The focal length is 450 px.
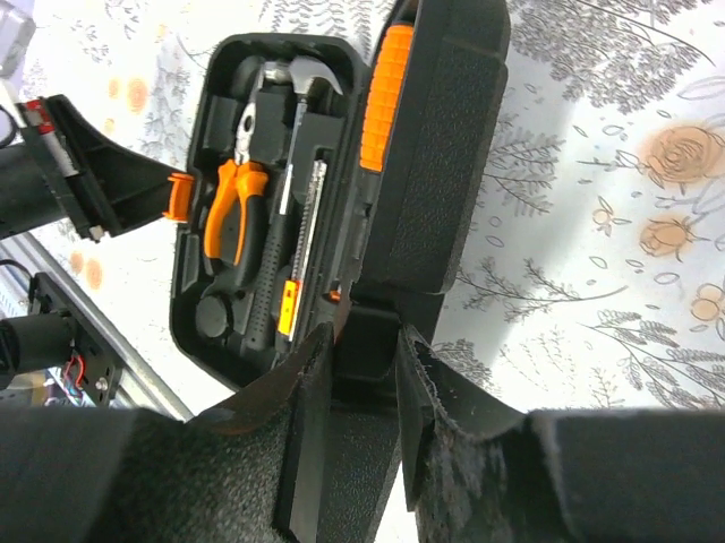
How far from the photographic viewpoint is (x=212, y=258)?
352mm

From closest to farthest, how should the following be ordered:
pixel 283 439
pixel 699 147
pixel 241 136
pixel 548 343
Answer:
pixel 283 439 → pixel 699 147 → pixel 548 343 → pixel 241 136

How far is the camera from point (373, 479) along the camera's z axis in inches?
5.93

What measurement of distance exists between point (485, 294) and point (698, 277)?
0.339 feet

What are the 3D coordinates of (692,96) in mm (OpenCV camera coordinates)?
(152, -84, 205)

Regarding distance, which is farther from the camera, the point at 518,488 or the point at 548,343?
the point at 548,343

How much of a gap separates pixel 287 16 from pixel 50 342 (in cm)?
41.5

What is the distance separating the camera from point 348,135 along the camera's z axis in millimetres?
275

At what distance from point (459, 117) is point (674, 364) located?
0.172 meters

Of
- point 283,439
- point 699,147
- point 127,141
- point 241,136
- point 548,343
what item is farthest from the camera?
point 127,141

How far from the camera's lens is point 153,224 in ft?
1.408

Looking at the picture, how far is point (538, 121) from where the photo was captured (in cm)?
24.1

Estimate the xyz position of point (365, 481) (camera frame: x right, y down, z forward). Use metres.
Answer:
(0.000, 0.070, 0.150)

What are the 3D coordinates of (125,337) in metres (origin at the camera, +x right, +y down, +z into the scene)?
(-0.257, 0.065, 0.468)

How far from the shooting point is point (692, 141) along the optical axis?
0.206m

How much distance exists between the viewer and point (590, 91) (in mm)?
227

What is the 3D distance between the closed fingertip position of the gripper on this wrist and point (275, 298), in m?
0.180

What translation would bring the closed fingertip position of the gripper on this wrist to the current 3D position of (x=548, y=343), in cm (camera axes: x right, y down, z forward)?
(10.2, 1.9, 9.6)

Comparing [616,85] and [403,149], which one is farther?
[616,85]

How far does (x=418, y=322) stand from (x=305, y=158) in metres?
0.182

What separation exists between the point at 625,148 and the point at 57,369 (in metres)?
0.641

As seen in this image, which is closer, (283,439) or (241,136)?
(283,439)

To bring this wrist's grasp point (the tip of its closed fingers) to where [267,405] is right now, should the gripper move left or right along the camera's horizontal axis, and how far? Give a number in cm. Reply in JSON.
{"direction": "left", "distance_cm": 1.7}

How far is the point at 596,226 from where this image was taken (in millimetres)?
230

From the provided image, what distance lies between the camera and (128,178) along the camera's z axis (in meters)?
0.327

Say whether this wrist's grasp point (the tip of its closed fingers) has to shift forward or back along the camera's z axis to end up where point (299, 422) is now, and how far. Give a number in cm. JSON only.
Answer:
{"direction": "back", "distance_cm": 7.7}

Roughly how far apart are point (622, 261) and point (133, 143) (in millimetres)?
440
